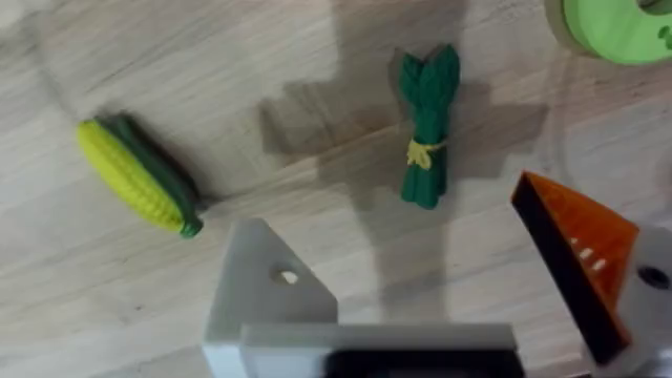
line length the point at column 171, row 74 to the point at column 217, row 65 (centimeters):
2
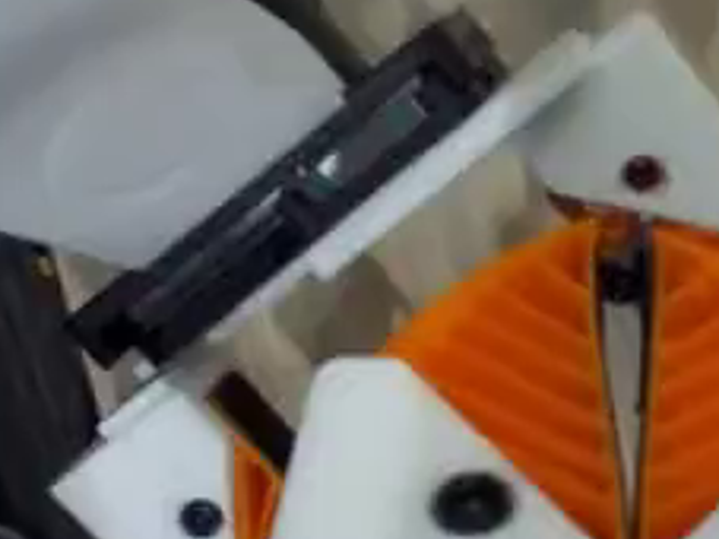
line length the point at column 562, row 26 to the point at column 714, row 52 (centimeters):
6
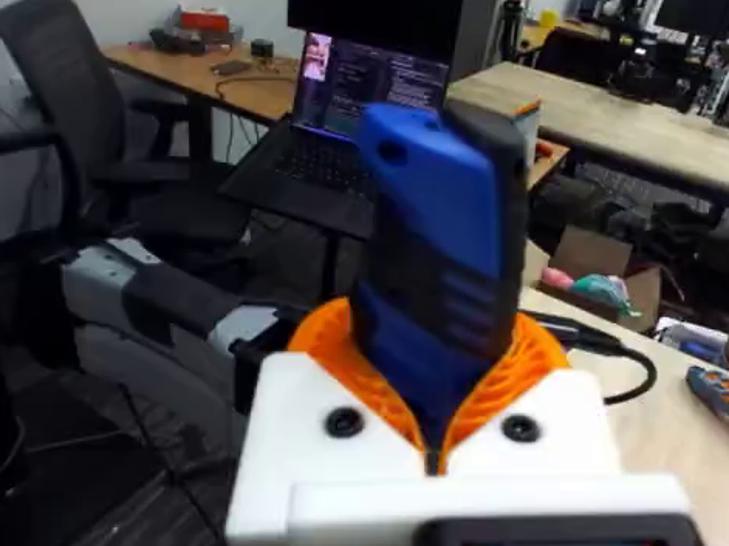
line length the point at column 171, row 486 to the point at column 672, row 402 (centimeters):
125
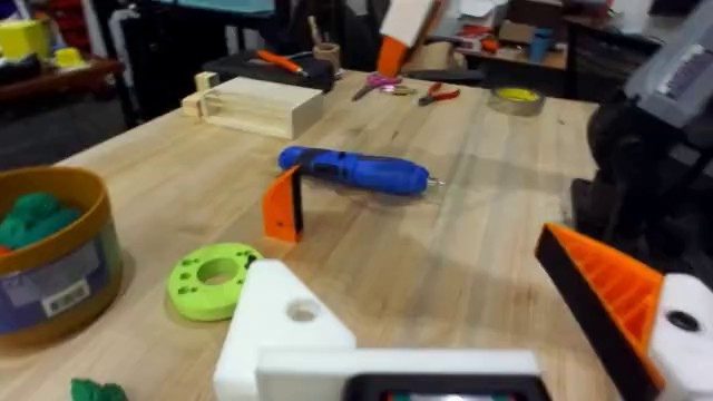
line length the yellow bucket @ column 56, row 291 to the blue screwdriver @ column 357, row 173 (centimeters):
33
